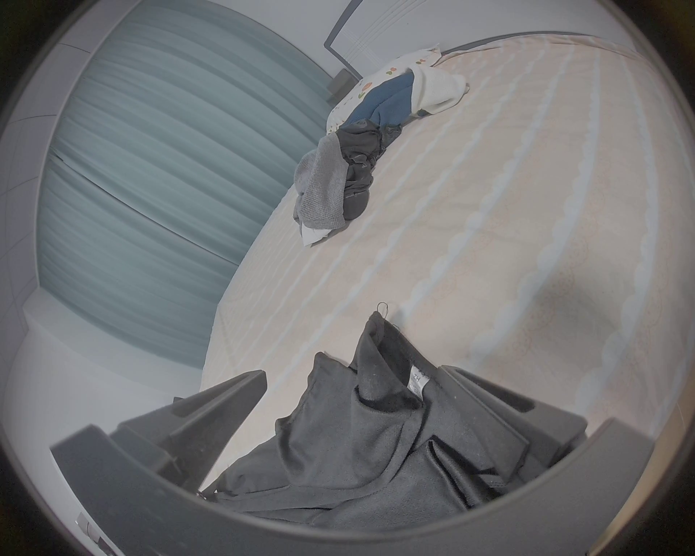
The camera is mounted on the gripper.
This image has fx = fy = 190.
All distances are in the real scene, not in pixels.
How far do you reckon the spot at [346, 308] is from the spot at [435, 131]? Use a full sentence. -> The segment joining the spot at [346, 308] and the spot at [435, 131] has a length of 34 centimetres.
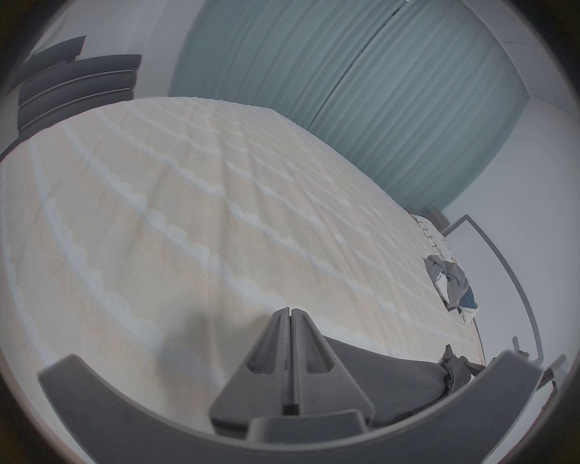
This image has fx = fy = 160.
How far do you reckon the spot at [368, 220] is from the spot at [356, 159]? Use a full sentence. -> The segment joining the spot at [368, 220] and the spot at [356, 159] has a length of 117 centimetres.
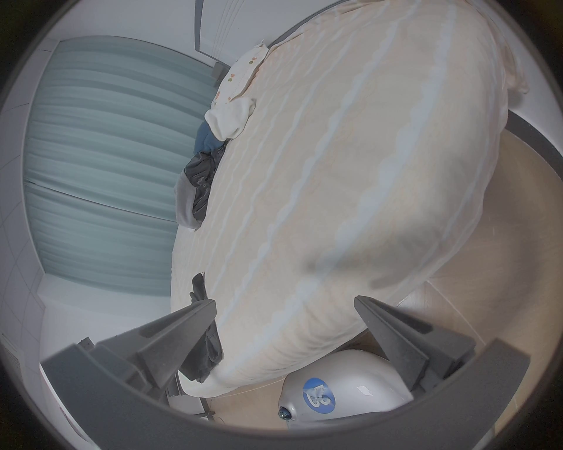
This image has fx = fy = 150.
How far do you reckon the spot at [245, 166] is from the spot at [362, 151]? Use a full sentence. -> The segment joining the spot at [245, 166] and the spot at [362, 151] has a length of 23 centimetres.
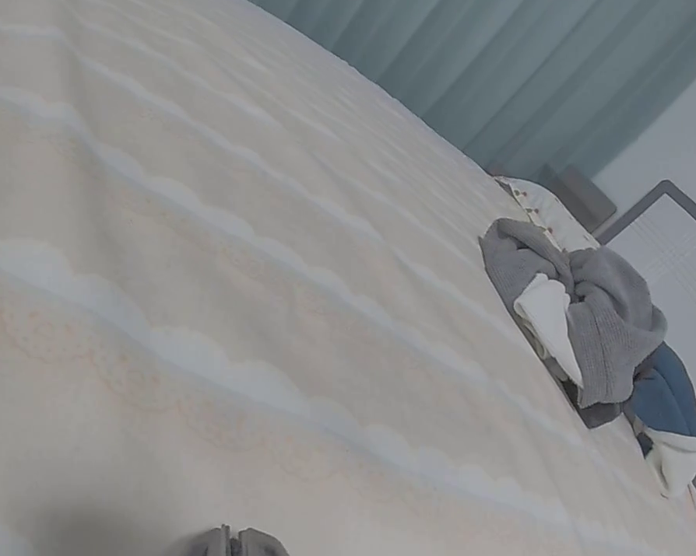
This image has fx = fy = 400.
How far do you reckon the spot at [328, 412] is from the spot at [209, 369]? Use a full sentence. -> The segment joining the spot at [328, 412] and the spot at [209, 369] has a length of 5 centimetres.
